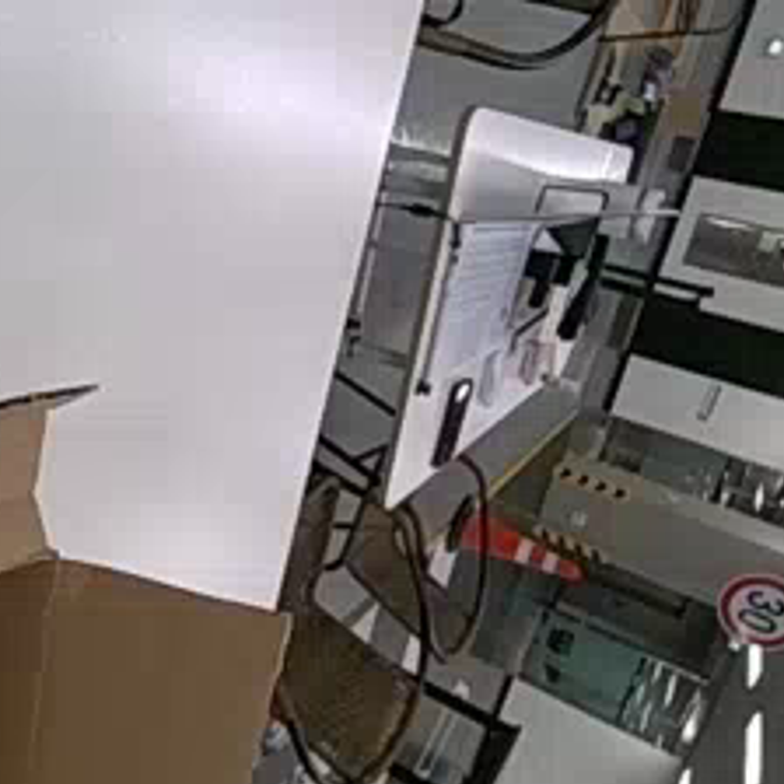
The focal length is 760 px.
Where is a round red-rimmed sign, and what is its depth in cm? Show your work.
Location: (764, 614)
Edges: (764, 575), (764, 649)
Span in pixels = 649 - 575 = 74 px
Physical span ~ 43.9 cm
Distance from the camera = focal length * physical span / span in pixels = 760 * 43.9 / 74 = 450.9 cm
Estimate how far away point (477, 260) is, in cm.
111.7
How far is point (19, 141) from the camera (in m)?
0.294
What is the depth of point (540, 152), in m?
1.241
